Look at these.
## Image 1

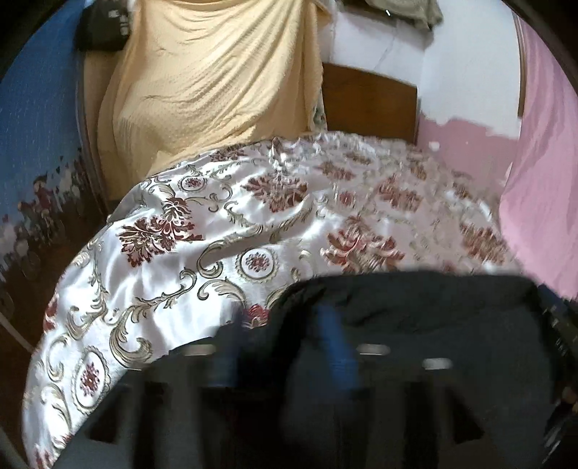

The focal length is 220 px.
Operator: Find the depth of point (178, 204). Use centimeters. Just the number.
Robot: 37.4
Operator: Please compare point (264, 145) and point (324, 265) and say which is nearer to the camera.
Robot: point (324, 265)
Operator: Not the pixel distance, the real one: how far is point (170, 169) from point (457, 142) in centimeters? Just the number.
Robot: 144.6
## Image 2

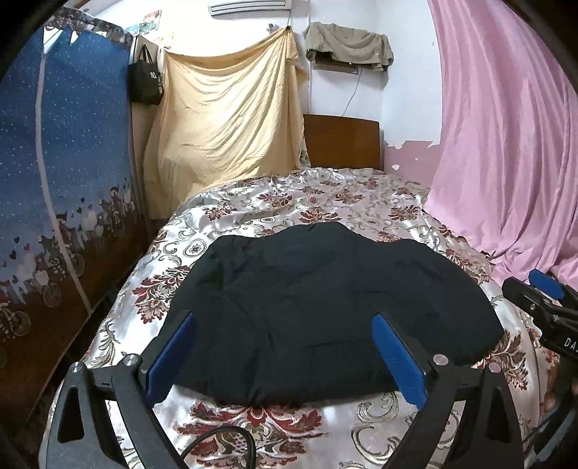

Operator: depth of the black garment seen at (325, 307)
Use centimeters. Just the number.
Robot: 25.6
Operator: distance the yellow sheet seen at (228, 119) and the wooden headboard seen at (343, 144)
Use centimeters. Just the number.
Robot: 99.0
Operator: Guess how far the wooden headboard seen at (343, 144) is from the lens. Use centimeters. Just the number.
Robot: 172.6
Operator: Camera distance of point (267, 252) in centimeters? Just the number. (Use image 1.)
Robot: 34.9
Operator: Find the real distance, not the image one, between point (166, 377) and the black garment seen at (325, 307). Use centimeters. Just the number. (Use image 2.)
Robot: 20.9
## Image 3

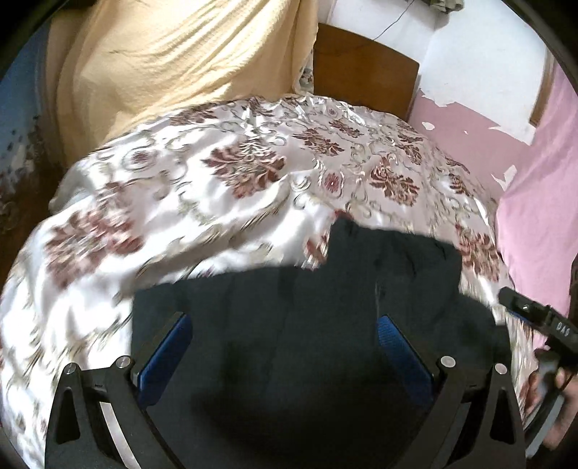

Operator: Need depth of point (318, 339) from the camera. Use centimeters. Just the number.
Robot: 18.3
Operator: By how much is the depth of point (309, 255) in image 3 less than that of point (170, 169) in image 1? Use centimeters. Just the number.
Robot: 25.1
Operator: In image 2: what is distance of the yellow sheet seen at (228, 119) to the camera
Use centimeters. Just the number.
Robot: 132.1
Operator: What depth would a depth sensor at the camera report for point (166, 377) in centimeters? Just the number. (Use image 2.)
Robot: 7.0
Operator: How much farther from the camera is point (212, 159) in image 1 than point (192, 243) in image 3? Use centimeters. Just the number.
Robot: 36.5
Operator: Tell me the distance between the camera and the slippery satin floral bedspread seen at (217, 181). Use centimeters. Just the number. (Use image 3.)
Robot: 33.5
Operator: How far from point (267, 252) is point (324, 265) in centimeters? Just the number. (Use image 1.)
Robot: 9.2
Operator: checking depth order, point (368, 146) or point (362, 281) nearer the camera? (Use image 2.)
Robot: point (362, 281)
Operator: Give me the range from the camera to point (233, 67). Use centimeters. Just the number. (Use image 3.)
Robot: 57.2
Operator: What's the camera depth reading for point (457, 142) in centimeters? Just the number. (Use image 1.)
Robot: 90.1
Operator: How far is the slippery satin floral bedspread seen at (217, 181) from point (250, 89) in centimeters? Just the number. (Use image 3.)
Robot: 65.9
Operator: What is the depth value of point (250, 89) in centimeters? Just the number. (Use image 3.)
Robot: 71.6
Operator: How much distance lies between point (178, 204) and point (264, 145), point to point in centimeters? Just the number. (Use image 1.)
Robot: 56.2
